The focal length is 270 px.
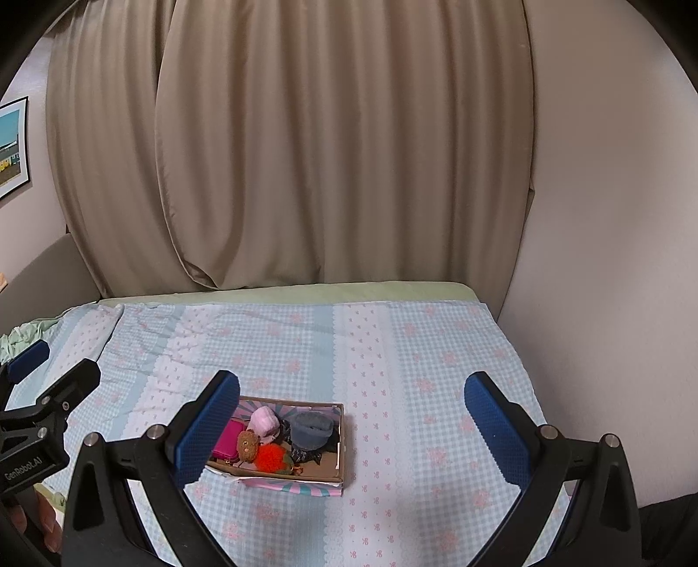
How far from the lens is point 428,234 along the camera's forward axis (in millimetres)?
985

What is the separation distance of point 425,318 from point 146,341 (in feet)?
3.33

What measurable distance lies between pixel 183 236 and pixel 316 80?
718mm

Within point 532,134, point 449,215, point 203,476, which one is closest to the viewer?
point 203,476

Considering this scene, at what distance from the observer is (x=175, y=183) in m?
0.73

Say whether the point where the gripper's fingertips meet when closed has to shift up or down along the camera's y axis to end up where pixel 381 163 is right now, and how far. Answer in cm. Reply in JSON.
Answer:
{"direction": "up", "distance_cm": 48.3}

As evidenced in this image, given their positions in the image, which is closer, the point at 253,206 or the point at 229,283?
the point at 253,206

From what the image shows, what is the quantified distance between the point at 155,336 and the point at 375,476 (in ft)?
2.90

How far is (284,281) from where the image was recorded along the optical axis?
106.1cm

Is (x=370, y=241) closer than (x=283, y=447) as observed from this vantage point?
No

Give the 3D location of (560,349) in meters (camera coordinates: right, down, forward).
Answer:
(0.664, 0.162, 0.641)

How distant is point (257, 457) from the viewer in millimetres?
461

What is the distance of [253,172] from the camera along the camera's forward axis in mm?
797

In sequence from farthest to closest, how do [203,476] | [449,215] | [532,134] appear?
[449,215] → [532,134] → [203,476]

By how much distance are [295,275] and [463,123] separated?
871 mm

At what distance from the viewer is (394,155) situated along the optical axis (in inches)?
30.90

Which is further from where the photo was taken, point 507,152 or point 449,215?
point 449,215

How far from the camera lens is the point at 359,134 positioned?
29.93 inches

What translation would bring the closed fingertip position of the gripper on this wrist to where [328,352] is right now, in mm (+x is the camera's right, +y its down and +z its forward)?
(-64, 123, 636)

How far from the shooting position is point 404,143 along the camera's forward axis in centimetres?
77.2

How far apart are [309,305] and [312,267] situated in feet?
0.71

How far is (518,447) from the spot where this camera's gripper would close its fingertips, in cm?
8.5

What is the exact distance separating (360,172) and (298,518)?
3.233 ft

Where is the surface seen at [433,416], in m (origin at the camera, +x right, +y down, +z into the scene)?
(0.202, 0.286, 0.577)

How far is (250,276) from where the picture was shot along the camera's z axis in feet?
3.33

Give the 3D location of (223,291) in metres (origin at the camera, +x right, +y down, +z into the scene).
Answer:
(-0.526, -0.026, 1.026)

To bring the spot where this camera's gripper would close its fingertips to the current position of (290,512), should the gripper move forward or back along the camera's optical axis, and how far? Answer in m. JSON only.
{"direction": "forward", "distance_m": 0.274}
